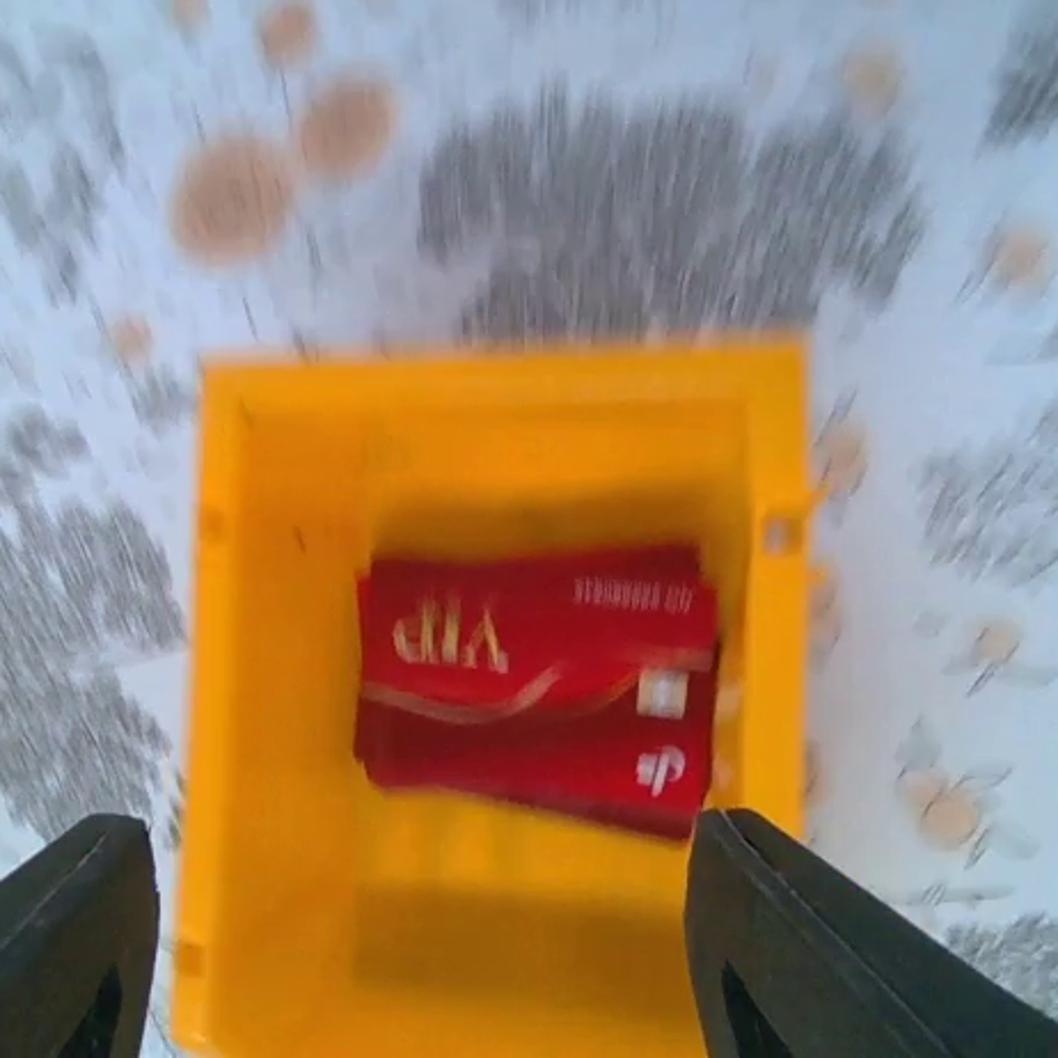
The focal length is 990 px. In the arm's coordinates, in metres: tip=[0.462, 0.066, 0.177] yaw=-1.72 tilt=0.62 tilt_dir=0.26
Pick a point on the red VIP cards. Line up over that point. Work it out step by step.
Red VIP cards: at (537, 674)
Going straight down, the gripper lands at: (606, 727)
Offset right in the image ~ -0.016 m
Offset up in the image ~ 0.013 m
Image right, in the arm's axes = (cos(yaw), sin(yaw)) = (cos(-1.72), sin(-1.72)) = (-0.149, -0.989)
Image up, in the arm's axes = (-sin(yaw), cos(yaw)) = (0.989, -0.149)
Move = offset right * image right + offset up * image up = -0.016 * (-0.149, -0.989) + 0.013 * (0.989, -0.149) = (0.015, 0.014) m
Goal = tip + move = (0.462, 0.066) + (0.015, 0.014) = (0.477, 0.080) m
Distance to move = sqrt(0.015**2 + 0.014**2) = 0.021 m
Lined up to begin with (within 0.02 m)? 0.021 >= 0.02, so no
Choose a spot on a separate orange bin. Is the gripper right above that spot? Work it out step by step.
Separate orange bin: at (491, 395)
Going straight down, the gripper lands at: (606, 727)
Offset right in the image ~ -0.013 m
Offset up in the image ~ 0.068 m
Image right, in the arm's axes = (cos(yaw), sin(yaw)) = (cos(-1.72), sin(-1.72)) = (-0.149, -0.989)
Image up, in the arm's axes = (-sin(yaw), cos(yaw)) = (0.989, -0.149)
Move = offset right * image right + offset up * image up = -0.013 * (-0.149, -0.989) + 0.068 * (0.989, -0.149) = (0.069, 0.003) m
Goal = tip + move = (0.462, 0.066) + (0.069, 0.003) = (0.531, 0.069) m
Distance to move = sqrt(0.069**2 + 0.003**2) = 0.069 m
Lined up (within 0.02 m)? 0.069 >= 0.02, so no
